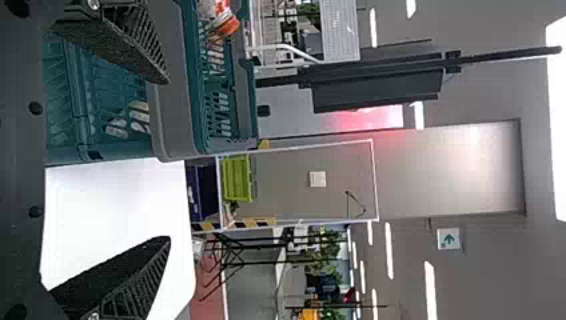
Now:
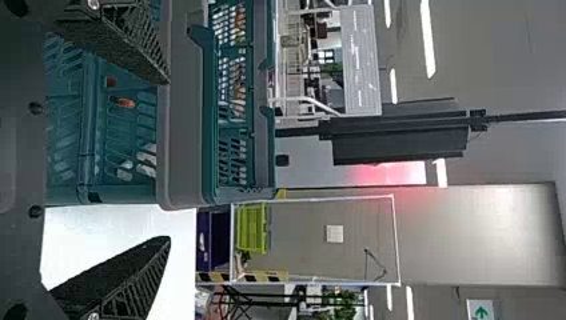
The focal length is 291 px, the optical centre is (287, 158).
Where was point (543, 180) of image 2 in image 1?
[510, 118]
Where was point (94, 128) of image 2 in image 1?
[83, 90]
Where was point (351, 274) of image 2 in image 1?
[334, 214]
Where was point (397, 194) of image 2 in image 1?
[375, 138]
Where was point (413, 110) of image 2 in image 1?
[390, 53]
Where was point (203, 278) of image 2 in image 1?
[195, 228]
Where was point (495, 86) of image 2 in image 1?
[473, 24]
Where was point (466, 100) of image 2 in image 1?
[443, 41]
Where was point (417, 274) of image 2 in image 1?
[394, 210]
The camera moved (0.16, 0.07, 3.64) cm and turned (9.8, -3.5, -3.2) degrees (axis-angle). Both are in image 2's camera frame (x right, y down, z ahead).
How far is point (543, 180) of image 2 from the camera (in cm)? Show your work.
Match in image 1: (510, 118)
Lens distortion: small
Corrected for the turn = (510, 118) rotated by (-9.8, 3.5, 3.2) degrees = (539, 181)
Parallax in x = 539 - 543 = -4 px, too small to triangulate
Depth by eye ~ 212.8 cm
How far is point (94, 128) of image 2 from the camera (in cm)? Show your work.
Match in image 1: (83, 90)
Lens distortion: small
Corrected for the turn = (83, 90) rotated by (-9.8, 3.5, 3.2) degrees = (116, 133)
Parallax in x = 116 - 94 = 22 px
Pixels from centre = 116 - 287 = -171 px
Depth = (focal length * move right - pixels from centre * move ahead) / parallax = (291 * 0.16 - (-171) * 3.64) / 22 = (46.56 - (-622.44)) / 22 = 669 / 22 = 30.4 cm
